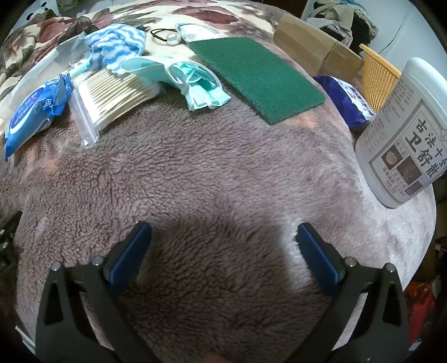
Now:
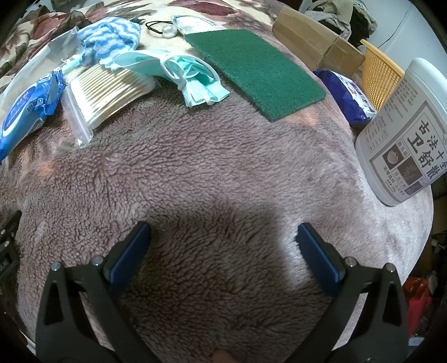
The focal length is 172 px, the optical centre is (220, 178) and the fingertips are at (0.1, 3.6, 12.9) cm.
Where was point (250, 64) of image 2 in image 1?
[251, 70]
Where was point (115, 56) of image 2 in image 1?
[121, 62]
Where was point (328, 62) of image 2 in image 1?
[327, 68]
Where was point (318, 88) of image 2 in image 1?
[318, 93]
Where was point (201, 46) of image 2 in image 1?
[203, 53]
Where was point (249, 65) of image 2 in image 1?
[249, 71]
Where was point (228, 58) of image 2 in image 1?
[229, 65]
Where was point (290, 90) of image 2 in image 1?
[290, 95]
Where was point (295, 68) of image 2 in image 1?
[294, 74]
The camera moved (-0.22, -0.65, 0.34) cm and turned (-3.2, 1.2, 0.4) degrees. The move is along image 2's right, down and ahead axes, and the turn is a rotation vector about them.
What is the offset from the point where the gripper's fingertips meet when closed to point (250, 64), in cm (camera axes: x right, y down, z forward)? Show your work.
Same point in image 1: (251, 70)
Lens distortion: too large to triangulate
Estimated depth ≈ 14.0 cm
Right of the camera ≈ 2.9 cm
Down from the camera ≈ -11.2 cm
From the fingertips = (right, down, depth) - fingertips = (2.9, -11.2, 14.0) - (0.1, 3.6, 12.9) = (2.8, -14.8, 1.1) cm
Between the fingers? no
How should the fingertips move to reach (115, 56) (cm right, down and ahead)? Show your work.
Same point in image 1: (121, 62)
Lens distortion: too large to triangulate
Estimated depth ≈ 10.8 cm
Right of the camera ≈ -9.9 cm
Down from the camera ≈ -11.4 cm
From the fingertips = (right, down, depth) - fingertips = (-9.9, -11.4, 10.8) - (0.1, 3.6, 12.9) = (-10.0, -15.0, -2.1) cm
Between the fingers? no
